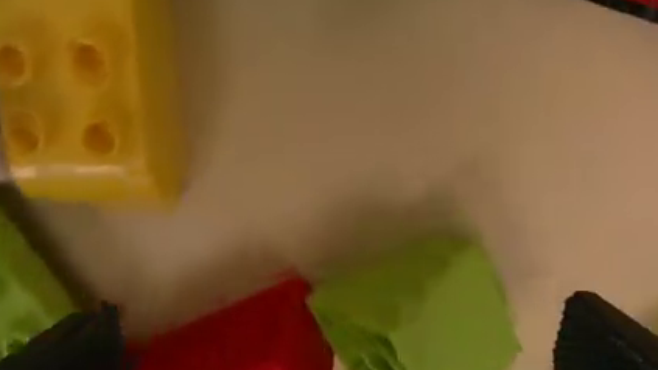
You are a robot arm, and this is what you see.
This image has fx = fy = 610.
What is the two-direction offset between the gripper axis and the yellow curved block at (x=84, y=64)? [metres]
Left 0.051 m, up 0.027 m
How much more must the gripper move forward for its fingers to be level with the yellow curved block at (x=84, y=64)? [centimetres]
4.3 cm
